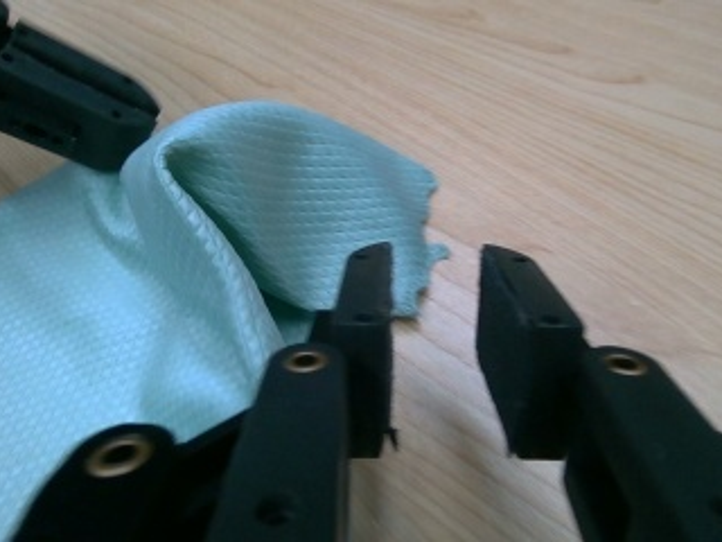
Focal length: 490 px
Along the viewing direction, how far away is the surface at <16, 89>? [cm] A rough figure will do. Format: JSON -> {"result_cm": 14}
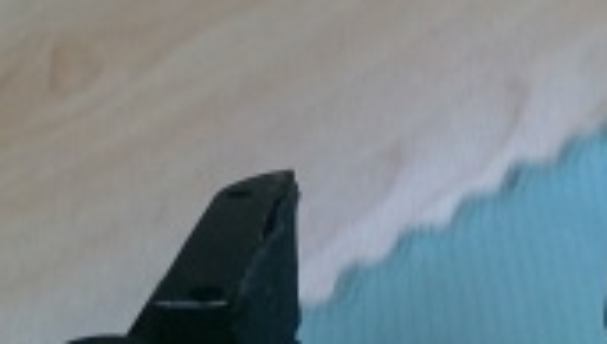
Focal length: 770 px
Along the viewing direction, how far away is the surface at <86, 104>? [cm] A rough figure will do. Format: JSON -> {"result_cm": 17}
